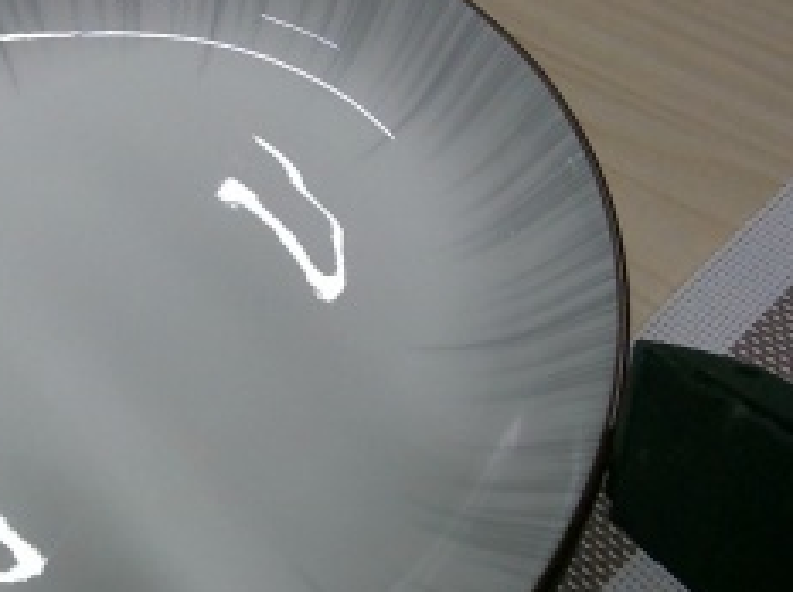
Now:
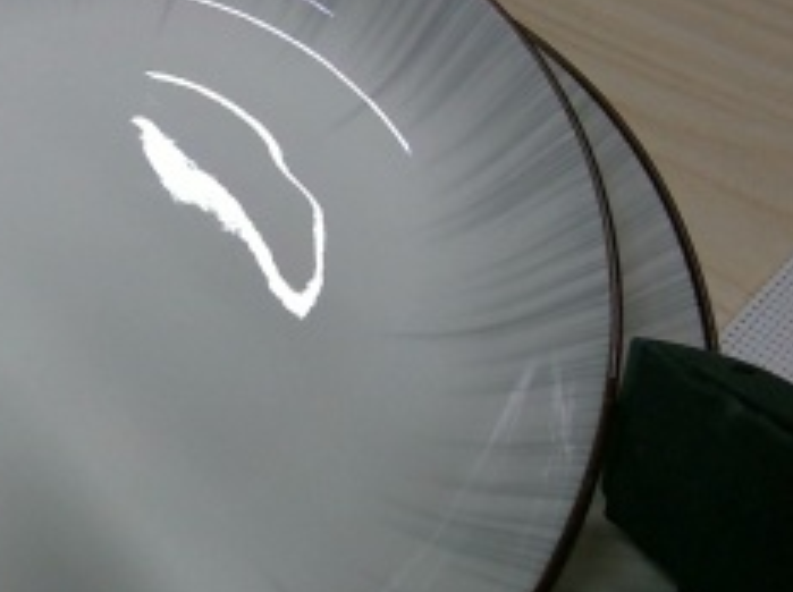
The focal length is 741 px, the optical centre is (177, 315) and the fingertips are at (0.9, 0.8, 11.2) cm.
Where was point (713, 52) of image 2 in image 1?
[655, 69]
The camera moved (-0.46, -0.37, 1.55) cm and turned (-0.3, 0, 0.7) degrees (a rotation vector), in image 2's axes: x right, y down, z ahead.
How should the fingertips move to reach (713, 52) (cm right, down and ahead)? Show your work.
In image 1: (655, 69)
Lens distortion: small
With the camera's turn undone = (655, 69) rotated by (0.3, 0, -0.7) degrees = (653, 59)
Parallax in x = 653 - 713 = -60 px
Pixels from centre = 653 - 177 = 476 px
Depth = (focal length * move right - pixels from centre * move ahead) / parallax = (741 * (-0.46) - 476 * 1.55) / (-60) = (-340.86 - 737.8) / (-60) = -1078.66 / (-60) = 18.0 cm
Right of the camera ≈ 13.2 cm
Down from the camera ≈ -6.5 cm
From the fingertips = (right, down, depth) - fingertips = (13.2, -6.5, 18.0) - (0.9, 0.8, 11.2) = (12.3, -7.3, 6.8) cm
Is that point where the fingertips would close? no
